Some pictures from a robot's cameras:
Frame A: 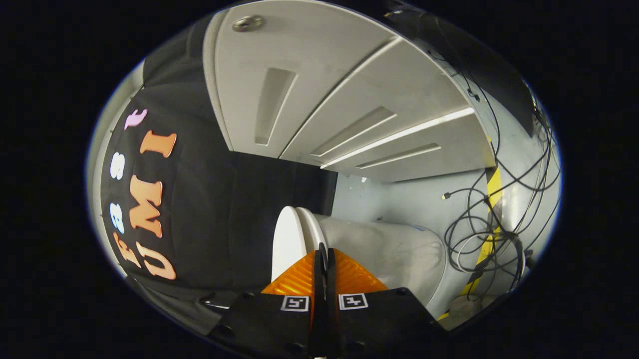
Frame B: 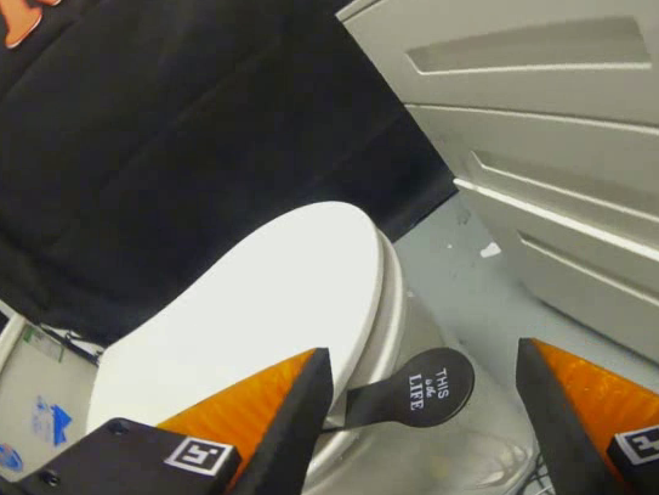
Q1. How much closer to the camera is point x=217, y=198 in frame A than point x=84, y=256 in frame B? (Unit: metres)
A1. 0.391 metres

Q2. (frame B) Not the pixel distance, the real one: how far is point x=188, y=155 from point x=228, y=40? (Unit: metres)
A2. 0.347 metres

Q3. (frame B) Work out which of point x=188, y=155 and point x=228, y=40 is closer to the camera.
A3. point x=228, y=40

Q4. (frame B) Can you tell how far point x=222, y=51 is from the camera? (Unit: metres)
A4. 0.850 metres

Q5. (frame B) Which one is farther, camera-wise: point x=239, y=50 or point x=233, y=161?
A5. point x=233, y=161

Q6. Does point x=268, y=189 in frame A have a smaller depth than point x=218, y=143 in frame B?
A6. yes

